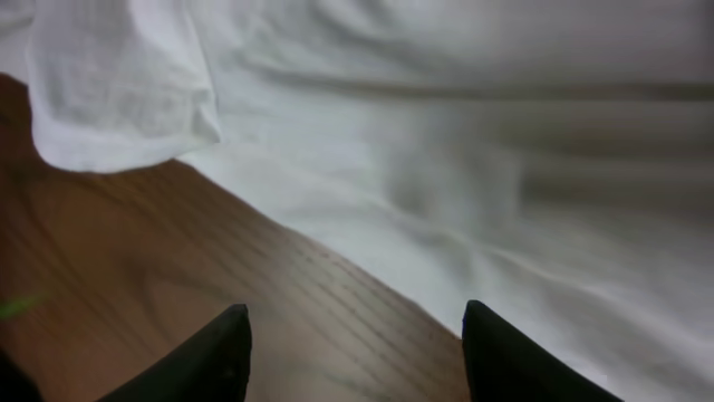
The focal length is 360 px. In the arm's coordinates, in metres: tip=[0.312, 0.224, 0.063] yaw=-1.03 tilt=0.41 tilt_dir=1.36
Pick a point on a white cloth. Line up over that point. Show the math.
White cloth: pixel (524, 206)
Going straight down, the gripper lands at: (403, 253)
Offset right in the picture: about 0.049 m
Offset up in the picture: about 0.025 m
Picture right, in the arm's axes = (cos(yaw), sin(yaw)) = (cos(-1.03), sin(-1.03)) = (0.515, -0.857)
Picture up, in the arm's axes = (-sin(yaw), cos(yaw)) = (0.857, 0.515)
Move = offset right * picture right + offset up * picture up = 0.049 * (0.515, -0.857) + 0.025 * (0.857, 0.515) = (0.047, -0.029) m
New position = tip + move = (0.312, 0.224) + (0.047, -0.029) = (0.359, 0.195) m
Length of the move = sqrt(0.047^2 + (-0.029)^2) = 0.055 m
Lined up to begin with (within 0.02 m)? 0.055 >= 0.02, so no
